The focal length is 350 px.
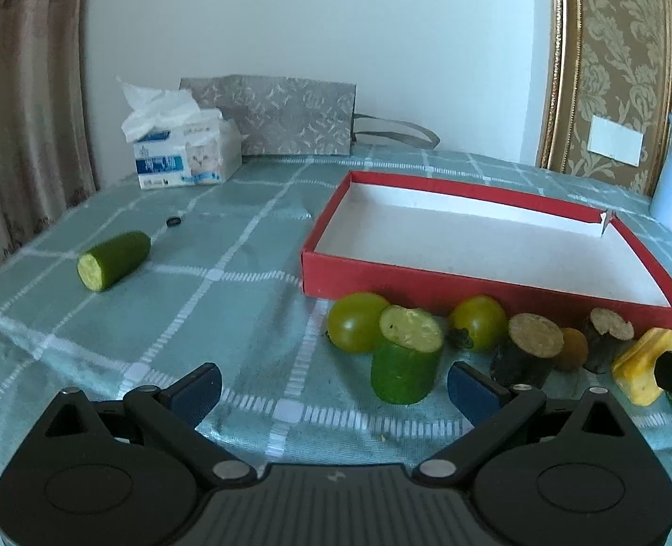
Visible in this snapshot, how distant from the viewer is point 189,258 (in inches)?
10.96

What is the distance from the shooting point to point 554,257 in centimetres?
29.1

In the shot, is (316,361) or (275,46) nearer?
(316,361)

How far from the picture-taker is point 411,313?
17.1cm

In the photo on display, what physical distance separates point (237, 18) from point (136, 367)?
2.806 ft

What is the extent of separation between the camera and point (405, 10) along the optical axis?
2.056ft

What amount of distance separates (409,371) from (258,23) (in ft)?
2.839

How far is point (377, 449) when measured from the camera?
0.465 feet

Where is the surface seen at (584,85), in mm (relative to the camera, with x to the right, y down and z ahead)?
(557, -427, 560)

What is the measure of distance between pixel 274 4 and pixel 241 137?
46.8 centimetres

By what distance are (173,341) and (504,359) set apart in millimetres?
188

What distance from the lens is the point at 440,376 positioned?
17.9cm

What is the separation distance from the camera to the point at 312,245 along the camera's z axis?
0.783 feet

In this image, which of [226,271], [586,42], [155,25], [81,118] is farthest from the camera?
[81,118]

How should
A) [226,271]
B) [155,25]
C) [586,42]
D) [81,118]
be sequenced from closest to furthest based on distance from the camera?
[226,271], [586,42], [155,25], [81,118]

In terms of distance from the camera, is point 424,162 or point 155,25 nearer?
point 424,162

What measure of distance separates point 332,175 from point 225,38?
58.2 cm

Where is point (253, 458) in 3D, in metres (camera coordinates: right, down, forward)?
(-0.036, 0.081, 0.136)

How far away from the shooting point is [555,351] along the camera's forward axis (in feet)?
0.488

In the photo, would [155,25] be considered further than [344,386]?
Yes

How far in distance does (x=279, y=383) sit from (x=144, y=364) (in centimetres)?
8.1

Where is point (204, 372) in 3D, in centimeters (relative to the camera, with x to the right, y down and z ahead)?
(-4.9, 3.7, 12.1)

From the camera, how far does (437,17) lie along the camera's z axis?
24.58 inches
